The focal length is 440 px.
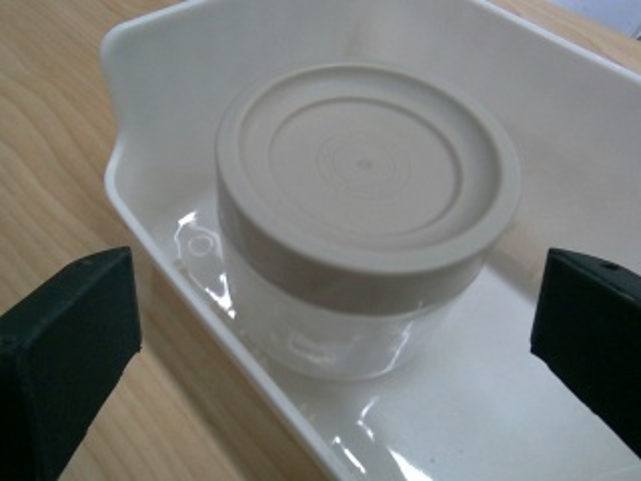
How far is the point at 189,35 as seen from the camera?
15.3cm

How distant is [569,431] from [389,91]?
0.140 m

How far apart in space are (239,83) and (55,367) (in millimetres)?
148

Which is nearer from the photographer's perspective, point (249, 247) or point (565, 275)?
point (565, 275)

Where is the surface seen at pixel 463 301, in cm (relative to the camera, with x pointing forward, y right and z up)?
(19.4, 6.2, -2.7)

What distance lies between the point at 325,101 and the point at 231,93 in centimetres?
6.8

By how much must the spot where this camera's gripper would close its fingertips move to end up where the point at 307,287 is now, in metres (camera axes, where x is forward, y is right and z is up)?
(-0.008, -0.006, -0.005)

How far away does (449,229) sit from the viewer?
105mm

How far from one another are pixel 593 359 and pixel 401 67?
0.097 metres

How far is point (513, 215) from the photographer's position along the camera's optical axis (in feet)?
0.346

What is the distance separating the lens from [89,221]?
0.201m

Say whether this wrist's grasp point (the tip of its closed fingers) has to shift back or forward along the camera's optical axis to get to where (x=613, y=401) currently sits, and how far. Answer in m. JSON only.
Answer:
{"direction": "back", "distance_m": 0.037}

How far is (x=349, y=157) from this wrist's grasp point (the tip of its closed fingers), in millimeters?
31

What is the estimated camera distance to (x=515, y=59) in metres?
0.166

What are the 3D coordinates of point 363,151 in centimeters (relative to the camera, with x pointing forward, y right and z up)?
(12.3, 1.2, 2.5)

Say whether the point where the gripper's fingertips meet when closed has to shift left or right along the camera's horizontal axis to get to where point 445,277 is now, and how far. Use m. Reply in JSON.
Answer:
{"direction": "right", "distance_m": 0.026}

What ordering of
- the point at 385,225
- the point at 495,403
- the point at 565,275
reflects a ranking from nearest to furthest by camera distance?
1. the point at 565,275
2. the point at 385,225
3. the point at 495,403

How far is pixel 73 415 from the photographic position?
0.066m

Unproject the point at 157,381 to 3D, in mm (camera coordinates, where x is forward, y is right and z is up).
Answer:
(162, -62, -54)

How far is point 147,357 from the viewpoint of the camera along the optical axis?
0.167 meters

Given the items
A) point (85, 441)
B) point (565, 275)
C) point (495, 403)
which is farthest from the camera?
point (495, 403)

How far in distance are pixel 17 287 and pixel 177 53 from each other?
4.73 inches

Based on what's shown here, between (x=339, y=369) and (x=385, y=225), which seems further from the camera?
(x=339, y=369)

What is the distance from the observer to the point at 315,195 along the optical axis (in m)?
0.111

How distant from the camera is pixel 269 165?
0.371 feet

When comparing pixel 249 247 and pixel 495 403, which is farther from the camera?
pixel 495 403

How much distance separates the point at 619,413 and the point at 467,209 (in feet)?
0.171
